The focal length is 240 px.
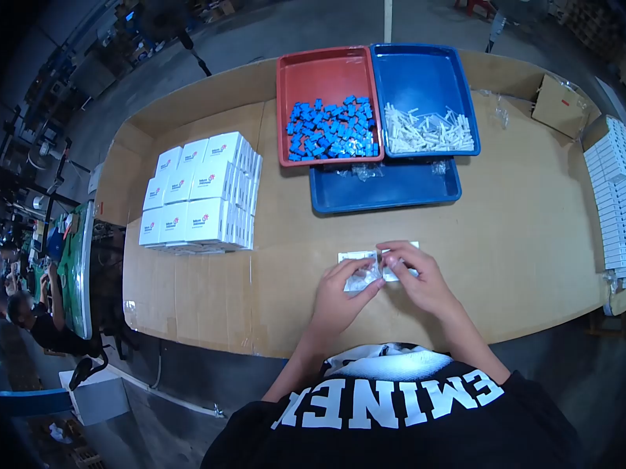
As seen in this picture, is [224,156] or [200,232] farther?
[224,156]

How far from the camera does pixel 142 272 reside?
26.30 inches

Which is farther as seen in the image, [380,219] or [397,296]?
[380,219]

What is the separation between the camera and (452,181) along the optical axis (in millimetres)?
497

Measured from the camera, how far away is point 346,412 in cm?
23.6

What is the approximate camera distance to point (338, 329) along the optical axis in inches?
15.16

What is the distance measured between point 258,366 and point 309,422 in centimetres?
135.9

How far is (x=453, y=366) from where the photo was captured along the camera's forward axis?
29.6 cm

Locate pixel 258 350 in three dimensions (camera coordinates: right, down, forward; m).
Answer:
(-0.140, 0.287, 0.544)

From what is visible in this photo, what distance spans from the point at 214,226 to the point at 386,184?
15.56 inches

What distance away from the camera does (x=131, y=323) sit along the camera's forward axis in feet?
2.102

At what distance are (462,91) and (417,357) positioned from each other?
60.3 centimetres

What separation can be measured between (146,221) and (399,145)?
2.062 feet

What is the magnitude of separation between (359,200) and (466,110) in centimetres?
36.4

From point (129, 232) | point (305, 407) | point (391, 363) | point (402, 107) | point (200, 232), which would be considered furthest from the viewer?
point (129, 232)

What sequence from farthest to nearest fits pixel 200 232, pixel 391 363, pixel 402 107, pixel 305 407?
pixel 402 107
pixel 200 232
pixel 391 363
pixel 305 407

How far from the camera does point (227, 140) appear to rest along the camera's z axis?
1.685 ft

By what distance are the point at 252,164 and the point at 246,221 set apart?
152 millimetres

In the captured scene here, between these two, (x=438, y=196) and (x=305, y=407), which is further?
(x=438, y=196)

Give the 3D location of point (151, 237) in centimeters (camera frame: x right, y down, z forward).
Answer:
(-38.4, 0.4, 48.0)

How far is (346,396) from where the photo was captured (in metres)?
0.263

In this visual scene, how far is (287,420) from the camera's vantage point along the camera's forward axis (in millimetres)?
238

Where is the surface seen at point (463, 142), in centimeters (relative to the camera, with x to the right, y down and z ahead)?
(34.9, -22.1, 46.0)
